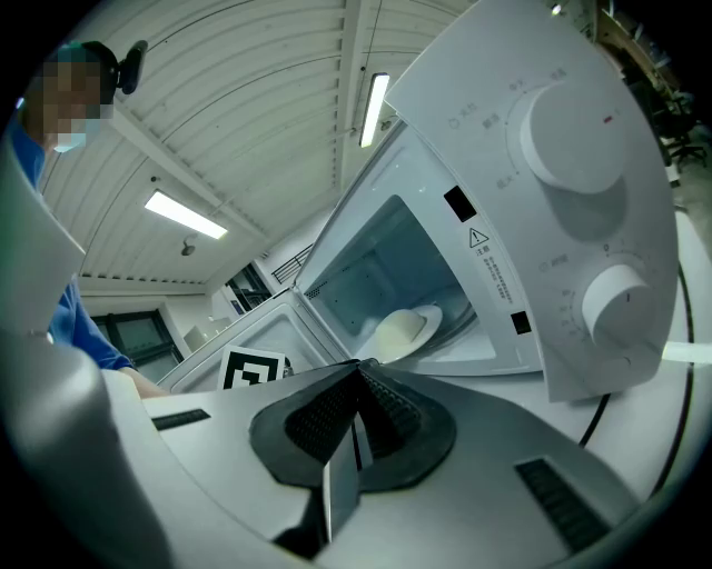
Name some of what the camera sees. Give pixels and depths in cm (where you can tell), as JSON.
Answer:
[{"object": "warning-triangle sticker", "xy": [480, 237], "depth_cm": 9.3}, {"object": "knobs", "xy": [567, 129]}]

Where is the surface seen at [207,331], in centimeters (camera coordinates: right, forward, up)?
(-239.5, 208.1, -77.5)

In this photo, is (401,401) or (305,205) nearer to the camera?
(401,401)

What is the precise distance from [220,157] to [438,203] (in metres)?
2.33

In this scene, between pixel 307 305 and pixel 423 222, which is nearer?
pixel 423 222

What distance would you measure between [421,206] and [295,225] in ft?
12.07

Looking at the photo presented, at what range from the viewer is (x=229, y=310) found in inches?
140.22

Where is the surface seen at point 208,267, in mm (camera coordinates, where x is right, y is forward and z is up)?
(-2995, 2698, 317)

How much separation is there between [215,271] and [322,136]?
10.990 ft

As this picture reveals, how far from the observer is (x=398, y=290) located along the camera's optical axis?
0.48 m

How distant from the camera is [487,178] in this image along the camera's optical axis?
62 mm

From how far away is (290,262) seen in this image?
3868 millimetres

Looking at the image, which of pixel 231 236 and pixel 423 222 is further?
pixel 231 236

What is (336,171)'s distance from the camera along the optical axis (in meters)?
2.92

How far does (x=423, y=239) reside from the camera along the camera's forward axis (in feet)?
1.20

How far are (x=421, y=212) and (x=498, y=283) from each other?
0.248 ft

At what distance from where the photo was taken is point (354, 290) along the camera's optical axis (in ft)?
1.39

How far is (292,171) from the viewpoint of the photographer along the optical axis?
2242 millimetres
